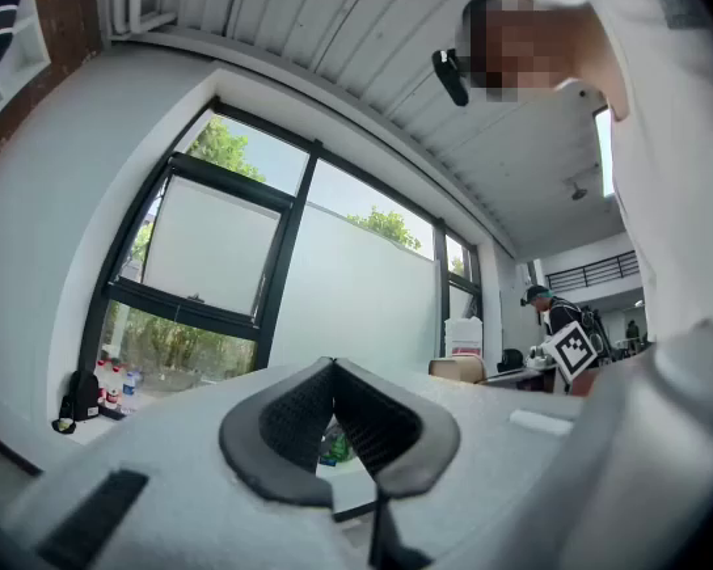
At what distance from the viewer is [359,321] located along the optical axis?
1.481 metres

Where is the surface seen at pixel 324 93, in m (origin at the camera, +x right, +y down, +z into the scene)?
(-0.199, -1.419, 1.072)

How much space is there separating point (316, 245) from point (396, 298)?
835 mm

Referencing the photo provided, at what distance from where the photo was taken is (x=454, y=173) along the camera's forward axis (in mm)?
1987

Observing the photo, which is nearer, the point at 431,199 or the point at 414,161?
the point at 414,161

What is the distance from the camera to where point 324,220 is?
1.429 m

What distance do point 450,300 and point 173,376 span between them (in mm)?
2538

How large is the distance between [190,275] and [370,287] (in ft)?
4.135

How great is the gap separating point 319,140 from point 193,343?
1762 mm

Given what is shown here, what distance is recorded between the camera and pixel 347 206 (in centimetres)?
159.7

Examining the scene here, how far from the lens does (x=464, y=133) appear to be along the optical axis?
4.882 ft

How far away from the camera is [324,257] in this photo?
1387 mm

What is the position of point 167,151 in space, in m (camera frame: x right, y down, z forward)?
(-1.123, -0.788, 0.707)

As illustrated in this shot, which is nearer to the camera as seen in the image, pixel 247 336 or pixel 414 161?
pixel 247 336

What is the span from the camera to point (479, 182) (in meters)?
2.052

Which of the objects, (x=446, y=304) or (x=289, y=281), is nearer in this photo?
(x=289, y=281)

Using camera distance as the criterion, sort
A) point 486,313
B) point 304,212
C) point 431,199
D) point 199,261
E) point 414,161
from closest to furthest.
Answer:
point 199,261, point 304,212, point 414,161, point 431,199, point 486,313

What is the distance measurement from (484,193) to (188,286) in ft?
10.343

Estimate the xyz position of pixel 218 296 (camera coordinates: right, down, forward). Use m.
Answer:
(-0.805, 0.086, 1.002)

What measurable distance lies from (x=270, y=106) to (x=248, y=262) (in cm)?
122.6

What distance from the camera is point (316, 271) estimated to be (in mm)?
1337

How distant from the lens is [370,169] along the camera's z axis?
1700 mm

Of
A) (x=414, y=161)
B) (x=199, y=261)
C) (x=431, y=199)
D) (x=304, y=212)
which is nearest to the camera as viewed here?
(x=199, y=261)
